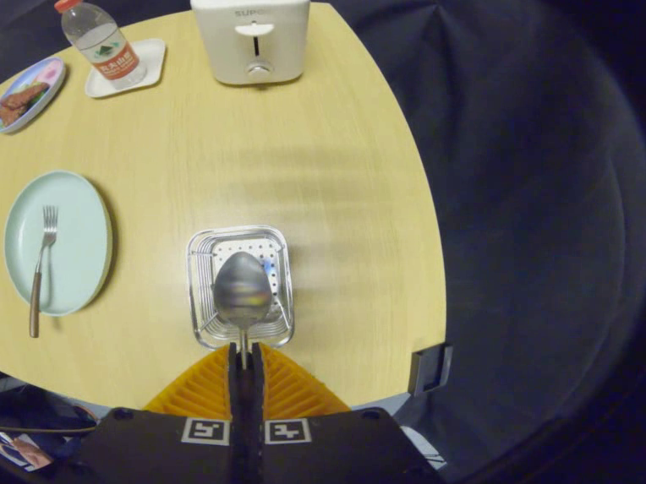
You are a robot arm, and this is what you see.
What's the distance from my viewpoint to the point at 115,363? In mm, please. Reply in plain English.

Estimated at 236mm.

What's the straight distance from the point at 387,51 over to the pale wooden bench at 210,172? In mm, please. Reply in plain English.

Roughly 746mm in a straight line.

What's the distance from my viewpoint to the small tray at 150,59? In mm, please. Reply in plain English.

Roughly 269mm.

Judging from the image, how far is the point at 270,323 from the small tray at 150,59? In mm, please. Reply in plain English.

The distance is about 481mm.

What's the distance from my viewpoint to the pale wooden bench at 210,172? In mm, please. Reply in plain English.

Depth: 288mm.

